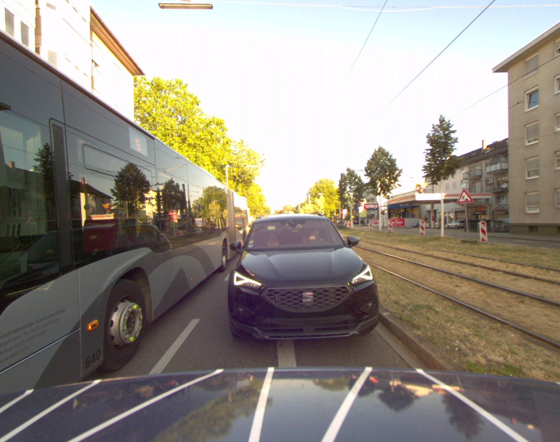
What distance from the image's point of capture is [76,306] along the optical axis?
2298 mm

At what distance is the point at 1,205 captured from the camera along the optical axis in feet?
5.88

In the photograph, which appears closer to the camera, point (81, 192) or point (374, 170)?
point (81, 192)

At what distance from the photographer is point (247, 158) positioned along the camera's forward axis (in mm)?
47554

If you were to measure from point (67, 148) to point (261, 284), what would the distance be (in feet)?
7.33

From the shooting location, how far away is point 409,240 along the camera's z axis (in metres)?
19.1

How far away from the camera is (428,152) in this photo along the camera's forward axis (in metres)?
17.9

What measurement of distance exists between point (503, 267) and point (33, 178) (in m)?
11.7

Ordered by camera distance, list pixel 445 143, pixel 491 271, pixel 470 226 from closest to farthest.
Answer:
pixel 491 271 → pixel 445 143 → pixel 470 226

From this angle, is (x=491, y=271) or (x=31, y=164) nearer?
(x=31, y=164)

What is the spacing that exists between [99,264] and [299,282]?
215 centimetres

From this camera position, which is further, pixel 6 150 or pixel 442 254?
pixel 442 254

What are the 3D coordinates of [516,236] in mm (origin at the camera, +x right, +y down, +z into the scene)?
(18241, 1232, 22967)

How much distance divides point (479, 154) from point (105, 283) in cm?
6445

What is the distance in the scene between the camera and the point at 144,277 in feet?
11.7

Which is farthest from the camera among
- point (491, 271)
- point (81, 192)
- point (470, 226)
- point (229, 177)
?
point (229, 177)

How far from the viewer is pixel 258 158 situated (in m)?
48.9

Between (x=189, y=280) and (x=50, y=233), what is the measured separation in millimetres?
3432

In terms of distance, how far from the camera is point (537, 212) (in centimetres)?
2299

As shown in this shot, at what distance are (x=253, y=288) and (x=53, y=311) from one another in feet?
6.00

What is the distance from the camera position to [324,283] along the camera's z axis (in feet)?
10.7

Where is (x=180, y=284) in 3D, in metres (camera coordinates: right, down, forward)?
(-1.71, 1.10, 4.89)

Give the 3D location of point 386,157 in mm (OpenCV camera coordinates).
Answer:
(9634, -5745, 26738)
